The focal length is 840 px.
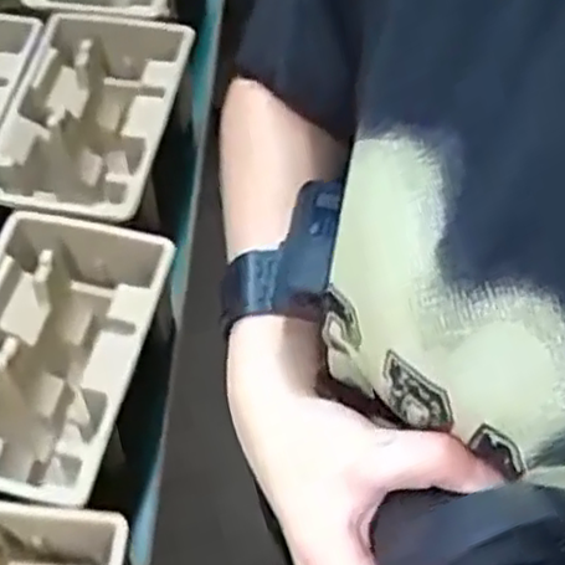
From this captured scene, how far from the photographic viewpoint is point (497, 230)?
0.267 metres

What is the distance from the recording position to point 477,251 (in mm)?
273

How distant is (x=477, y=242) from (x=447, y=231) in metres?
0.012

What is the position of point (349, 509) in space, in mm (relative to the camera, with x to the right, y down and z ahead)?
(26, 89, 326)

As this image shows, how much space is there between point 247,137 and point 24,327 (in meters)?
0.311

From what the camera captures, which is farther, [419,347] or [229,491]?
[229,491]

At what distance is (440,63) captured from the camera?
26.8 centimetres

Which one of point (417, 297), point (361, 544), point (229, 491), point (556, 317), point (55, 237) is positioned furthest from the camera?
point (229, 491)

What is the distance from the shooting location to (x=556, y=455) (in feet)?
0.897

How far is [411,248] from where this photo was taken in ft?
0.956

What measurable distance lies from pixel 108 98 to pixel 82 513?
1.409 ft

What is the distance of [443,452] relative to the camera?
1.018 feet

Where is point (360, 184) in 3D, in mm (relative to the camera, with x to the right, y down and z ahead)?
(28, -35, 304)

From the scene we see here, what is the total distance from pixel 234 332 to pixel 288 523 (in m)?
0.097

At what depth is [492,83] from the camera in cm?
25.8

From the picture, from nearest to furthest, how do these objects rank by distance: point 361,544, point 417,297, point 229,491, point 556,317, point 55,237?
point 556,317
point 417,297
point 361,544
point 55,237
point 229,491

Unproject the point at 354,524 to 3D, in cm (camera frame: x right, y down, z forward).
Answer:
(2.8, 9.5, 32.5)

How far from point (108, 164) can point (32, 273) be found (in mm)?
184

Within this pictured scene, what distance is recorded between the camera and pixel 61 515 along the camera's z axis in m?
0.560

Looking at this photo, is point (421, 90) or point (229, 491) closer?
point (421, 90)

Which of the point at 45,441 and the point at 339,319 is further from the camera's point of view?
the point at 45,441

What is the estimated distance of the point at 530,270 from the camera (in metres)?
0.261

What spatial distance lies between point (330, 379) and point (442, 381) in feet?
0.286
